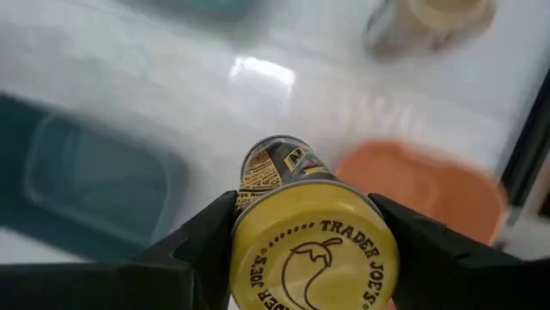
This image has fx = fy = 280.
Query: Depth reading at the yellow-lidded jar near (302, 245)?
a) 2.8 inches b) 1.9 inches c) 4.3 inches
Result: a
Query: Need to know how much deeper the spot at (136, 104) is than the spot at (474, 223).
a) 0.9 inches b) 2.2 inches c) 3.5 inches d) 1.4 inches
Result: b
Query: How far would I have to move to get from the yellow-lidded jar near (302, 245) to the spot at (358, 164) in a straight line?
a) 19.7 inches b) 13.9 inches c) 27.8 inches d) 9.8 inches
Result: d
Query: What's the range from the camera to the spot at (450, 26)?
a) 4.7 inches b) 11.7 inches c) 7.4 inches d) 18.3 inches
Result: c
